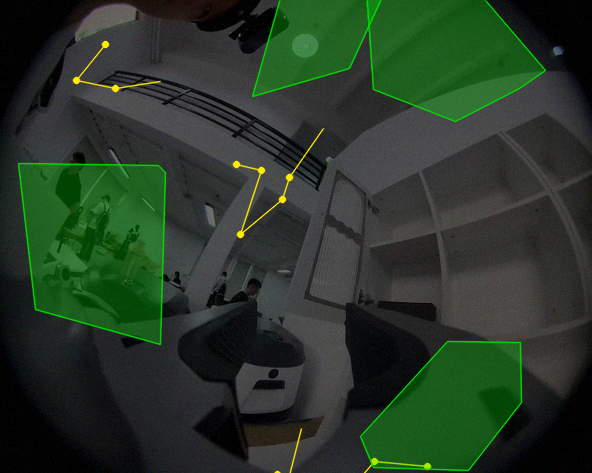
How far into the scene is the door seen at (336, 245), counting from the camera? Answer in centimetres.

47.0 cm.

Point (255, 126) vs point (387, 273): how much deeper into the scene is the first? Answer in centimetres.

153.2 cm.

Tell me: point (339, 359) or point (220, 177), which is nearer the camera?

Point (339, 359).

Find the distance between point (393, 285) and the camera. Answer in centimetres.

59.7 cm.

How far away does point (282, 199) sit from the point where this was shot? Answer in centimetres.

176.5 cm.

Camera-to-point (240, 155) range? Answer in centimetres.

154.5 cm.

